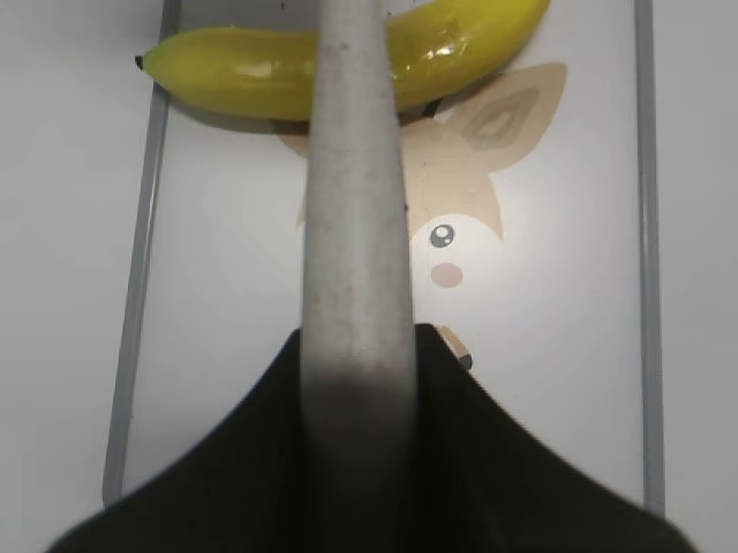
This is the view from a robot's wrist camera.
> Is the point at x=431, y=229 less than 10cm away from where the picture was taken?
No
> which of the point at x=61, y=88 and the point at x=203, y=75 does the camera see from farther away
That's the point at x=61, y=88.
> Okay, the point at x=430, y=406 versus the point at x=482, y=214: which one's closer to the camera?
That's the point at x=430, y=406.
